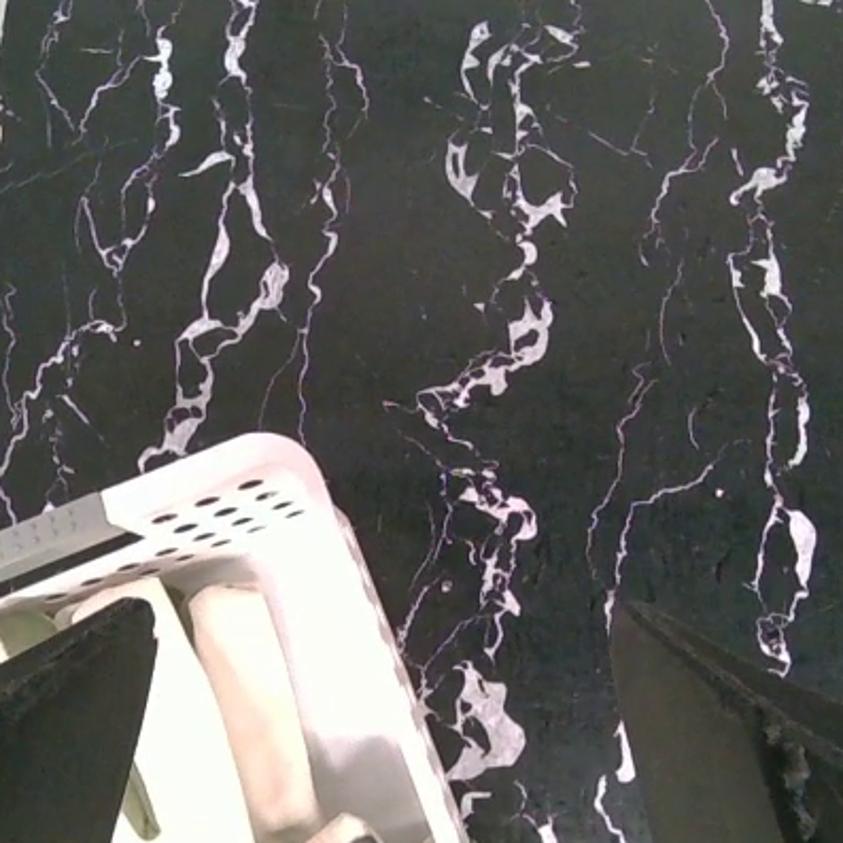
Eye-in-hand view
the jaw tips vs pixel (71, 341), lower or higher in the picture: lower
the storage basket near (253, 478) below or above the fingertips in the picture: above
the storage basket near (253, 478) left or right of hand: left
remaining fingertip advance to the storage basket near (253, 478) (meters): 0.09
